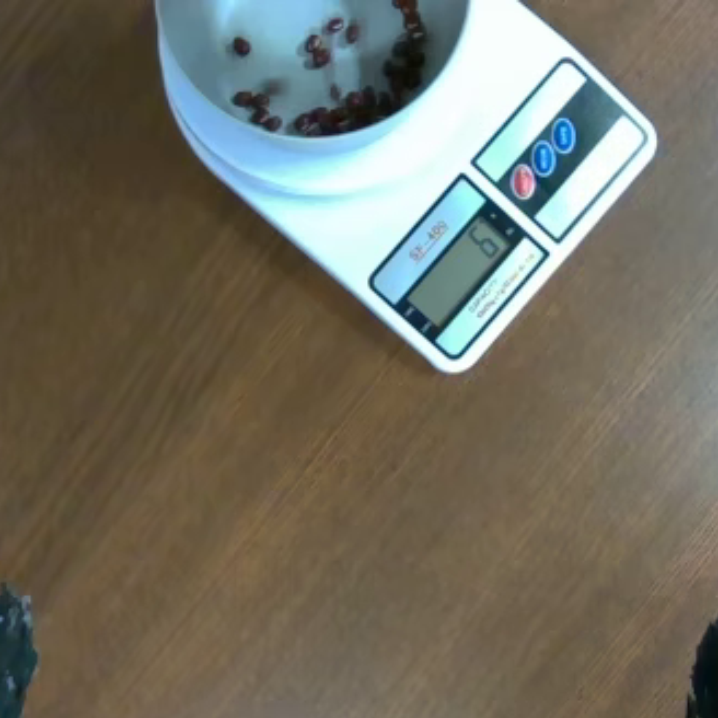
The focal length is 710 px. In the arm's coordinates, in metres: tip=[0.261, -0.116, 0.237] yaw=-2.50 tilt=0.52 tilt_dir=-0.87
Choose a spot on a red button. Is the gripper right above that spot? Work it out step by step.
Red button: pixel (522, 178)
Spot straight below the gripper: (391, 499)
Offset right in the image ≈ 0.059 m
Offset up in the image ≈ 0.149 m
Image right, in the arm's axes = (cos(yaw), sin(yaw)) = (cos(-2.50), sin(-2.50)) = (-0.801, -0.598)
Image up, in the arm's axes = (-sin(yaw), cos(yaw)) = (0.598, -0.801)
Move = offset right * image right + offset up * image up = 0.059 * (-0.801, -0.598) + 0.149 * (0.598, -0.801) = (0.042, -0.155) m
Goal = tip + move = (0.261, -0.116) + (0.042, -0.155) = (0.303, -0.271) m
Length of the move = sqrt(0.042^2 + (-0.155)^2) = 0.161 m
Lined up (within 0.02 m)? 0.161 >= 0.02, so no
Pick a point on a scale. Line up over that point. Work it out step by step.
Scale: pixel (445, 215)
Spot straight below the gripper: (391, 499)
Offset right in the image ≈ 0.024 m
Offset up in the image ≈ 0.131 m
Image right, in the arm's axes = (cos(yaw), sin(yaw)) = (cos(-2.50), sin(-2.50)) = (-0.801, -0.598)
Image up, in the arm's axes = (-sin(yaw), cos(yaw)) = (0.598, -0.801)
Move = offset right * image right + offset up * image up = 0.024 * (-0.801, -0.598) + 0.131 * (0.598, -0.801) = (0.059, -0.119) m
Goal = tip + move = (0.261, -0.116) + (0.059, -0.119) = (0.320, -0.235) m
Length of the move = sqrt(0.059^2 + (-0.119)^2) = 0.133 m
Lined up before the move (within 0.02 m)? 0.133 >= 0.02, so no
